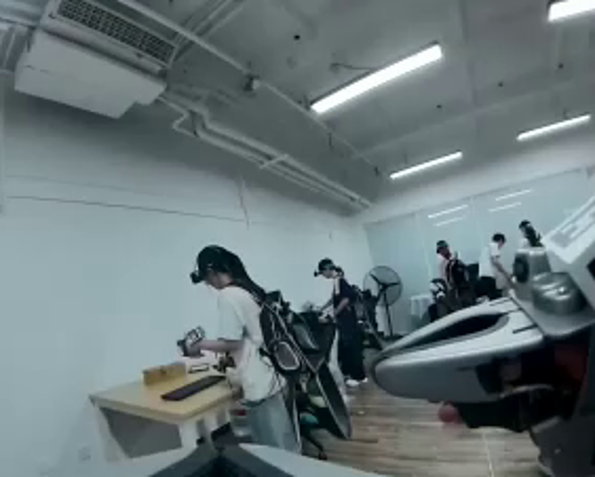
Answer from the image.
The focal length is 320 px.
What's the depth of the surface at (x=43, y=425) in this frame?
1.31 meters

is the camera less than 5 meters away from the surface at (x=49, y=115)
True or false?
true

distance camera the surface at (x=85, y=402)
1.61 meters

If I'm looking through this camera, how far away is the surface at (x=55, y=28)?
1.42 meters

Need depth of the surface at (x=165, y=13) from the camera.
2.23 meters

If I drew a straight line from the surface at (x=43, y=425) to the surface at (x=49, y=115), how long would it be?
2.27 meters

